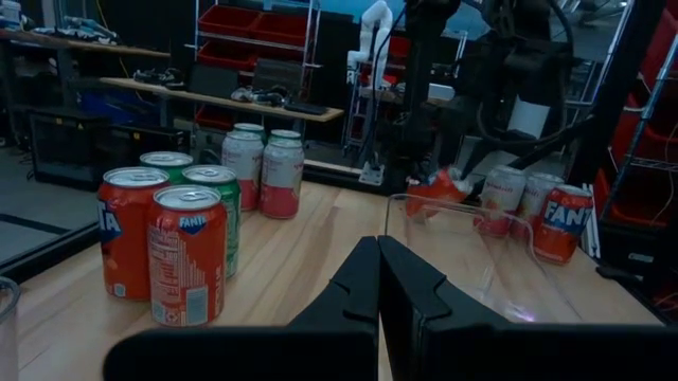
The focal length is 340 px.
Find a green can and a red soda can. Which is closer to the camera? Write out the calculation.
Green can: at (215, 176), depth: about 35.0 cm
Red soda can: at (568, 204), depth: about 53.8 cm
Comparison: 35.0 < 53.8
Answer: green can
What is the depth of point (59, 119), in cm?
250.1
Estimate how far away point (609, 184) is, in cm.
149.4
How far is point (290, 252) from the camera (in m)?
0.47
